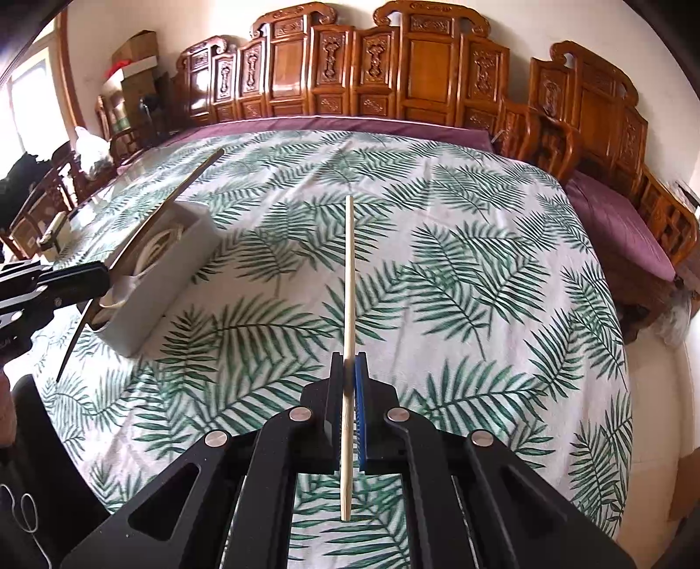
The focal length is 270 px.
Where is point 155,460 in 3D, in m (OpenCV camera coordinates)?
(-0.168, 0.143, 0.155)

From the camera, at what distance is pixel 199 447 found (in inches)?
2.35

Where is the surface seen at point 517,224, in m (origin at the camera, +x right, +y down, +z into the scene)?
(0.246, -0.103, 0.328)

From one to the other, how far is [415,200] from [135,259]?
0.415 m

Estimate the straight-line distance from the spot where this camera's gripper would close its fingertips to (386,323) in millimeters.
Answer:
115

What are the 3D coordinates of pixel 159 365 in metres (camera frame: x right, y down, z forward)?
(-0.190, 0.070, 0.215)

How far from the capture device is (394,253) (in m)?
0.295

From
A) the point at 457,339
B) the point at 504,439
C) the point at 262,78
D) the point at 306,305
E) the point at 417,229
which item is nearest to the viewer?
the point at 504,439

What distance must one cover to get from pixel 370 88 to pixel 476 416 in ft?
4.243

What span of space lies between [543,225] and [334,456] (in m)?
0.435

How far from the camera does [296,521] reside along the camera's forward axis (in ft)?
0.451

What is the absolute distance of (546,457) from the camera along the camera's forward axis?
147 mm

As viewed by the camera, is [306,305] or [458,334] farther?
[306,305]

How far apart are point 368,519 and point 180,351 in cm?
22.3

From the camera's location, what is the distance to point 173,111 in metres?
1.295

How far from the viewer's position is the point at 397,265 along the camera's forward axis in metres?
0.284

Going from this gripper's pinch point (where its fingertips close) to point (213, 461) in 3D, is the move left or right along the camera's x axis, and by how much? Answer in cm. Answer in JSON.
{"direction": "left", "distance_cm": 3.8}

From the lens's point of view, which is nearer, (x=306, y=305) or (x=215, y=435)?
(x=215, y=435)

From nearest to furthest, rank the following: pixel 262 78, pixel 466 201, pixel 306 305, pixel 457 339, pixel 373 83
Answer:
pixel 457 339
pixel 306 305
pixel 466 201
pixel 373 83
pixel 262 78

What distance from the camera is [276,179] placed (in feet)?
1.387

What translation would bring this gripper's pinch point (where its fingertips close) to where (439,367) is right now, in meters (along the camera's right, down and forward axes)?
(0.074, 0.023, 0.081)

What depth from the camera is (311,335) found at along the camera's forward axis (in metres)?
0.235

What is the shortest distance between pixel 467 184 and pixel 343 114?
99.2 centimetres

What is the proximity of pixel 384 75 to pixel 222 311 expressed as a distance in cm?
122.1

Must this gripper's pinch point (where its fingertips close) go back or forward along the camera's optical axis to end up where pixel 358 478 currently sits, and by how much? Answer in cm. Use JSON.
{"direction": "forward", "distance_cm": 3.0}

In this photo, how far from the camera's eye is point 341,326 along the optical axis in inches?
9.45

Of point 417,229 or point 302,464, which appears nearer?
point 302,464
